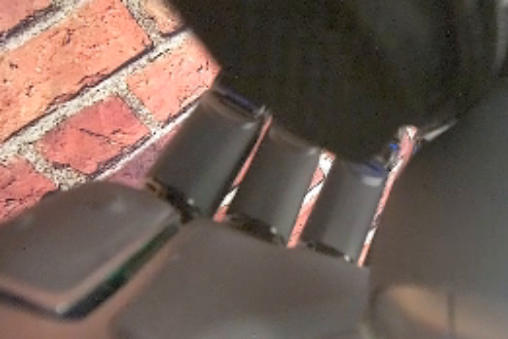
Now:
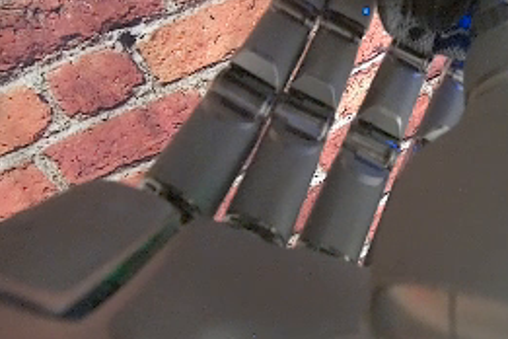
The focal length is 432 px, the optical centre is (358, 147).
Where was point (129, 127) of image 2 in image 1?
out of view
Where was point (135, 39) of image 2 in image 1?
out of view
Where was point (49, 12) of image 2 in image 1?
out of view
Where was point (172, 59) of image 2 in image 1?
out of view
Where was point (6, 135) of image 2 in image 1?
out of view
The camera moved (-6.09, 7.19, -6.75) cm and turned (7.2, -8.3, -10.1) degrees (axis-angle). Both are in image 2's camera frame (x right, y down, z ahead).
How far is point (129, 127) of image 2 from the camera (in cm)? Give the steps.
In image 1: out of view, so can't triangulate
Estimated depth: about 50.1 cm
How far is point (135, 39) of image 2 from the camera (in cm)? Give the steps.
In image 1: out of view, so can't triangulate
Estimated depth: about 46.4 cm
